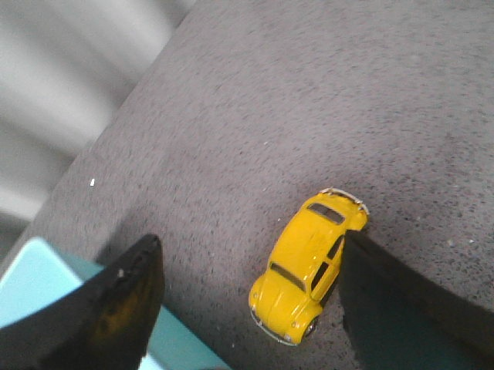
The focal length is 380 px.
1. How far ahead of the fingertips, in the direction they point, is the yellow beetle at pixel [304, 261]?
About 0.112 m, forward only.
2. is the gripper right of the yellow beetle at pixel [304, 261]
no
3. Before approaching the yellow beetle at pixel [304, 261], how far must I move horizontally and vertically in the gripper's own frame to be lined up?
It's 0.039 m to the right and 0.071 m down in the gripper's frame.
